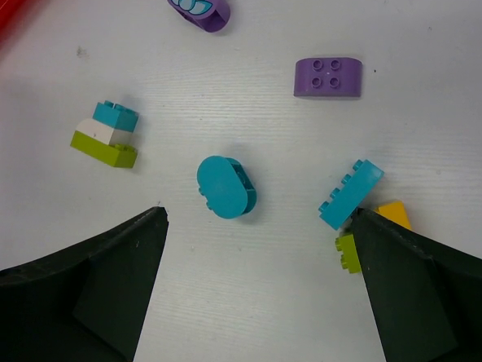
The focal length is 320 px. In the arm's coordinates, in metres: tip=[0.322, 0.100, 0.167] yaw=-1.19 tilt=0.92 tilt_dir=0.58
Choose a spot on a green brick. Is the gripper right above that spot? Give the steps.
Green brick: at (120, 156)
Where the gripper would land: (304, 197)
Error right in the picture ≈ -0.189 m
Error up in the picture ≈ 0.044 m
Picture right, in the arm's axes = (cos(yaw), sin(yaw)) = (cos(-1.19), sin(-1.19)) = (0.372, -0.928)
Picture up, in the arm's axes = (-sin(yaw), cos(yaw)) = (0.928, 0.372)
Move = error right × picture right + error up × picture up = -0.189 × (0.372, -0.928) + 0.044 × (0.928, 0.372) = (-0.029, 0.192) m
Goal = tip + move = (0.322, 0.100) + (-0.029, 0.192) = (0.293, 0.292) m
Length of the move = √((-0.029)² + 0.192²) = 0.194 m
Lined up (within 0.02 m)? 0.194 ≥ 0.02, so no
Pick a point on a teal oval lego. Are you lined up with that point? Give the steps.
Teal oval lego: at (225, 184)
Where the gripper would land: (304, 197)
Error right in the picture ≈ -0.070 m
Error up in the picture ≈ 0.013 m
Picture right, in the arm's axes = (cos(yaw), sin(yaw)) = (cos(-1.19), sin(-1.19)) = (0.372, -0.928)
Picture up, in the arm's axes = (-sin(yaw), cos(yaw)) = (0.928, 0.372)
Move = error right × picture right + error up × picture up = -0.070 × (0.372, -0.928) + 0.013 × (0.928, 0.372) = (-0.014, 0.070) m
Goal = tip + move = (0.322, 0.100) + (-0.014, 0.070) = (0.308, 0.170) m
Length of the move = √((-0.014)² + 0.070²) = 0.071 m
Lined up (within 0.02 m)? 0.071 ≥ 0.02, so no
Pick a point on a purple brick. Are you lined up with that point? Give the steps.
Purple brick: at (321, 77)
Where the gripper would land: (304, 197)
Error right in the picture ≈ 0.019 m
Error up in the picture ≈ 0.110 m
Picture right, in the arm's axes = (cos(yaw), sin(yaw)) = (cos(-1.19), sin(-1.19)) = (0.372, -0.928)
Picture up, in the arm's axes = (-sin(yaw), cos(yaw)) = (0.928, 0.372)
Move = error right × picture right + error up × picture up = 0.019 × (0.372, -0.928) + 0.110 × (0.928, 0.372) = (0.109, 0.023) m
Goal = tip + move = (0.322, 0.100) + (0.109, 0.023) = (0.431, 0.123) m
Length of the move = √(0.109² + 0.023²) = 0.111 m
Lined up (within 0.02 m)? 0.111 ≥ 0.02, so no
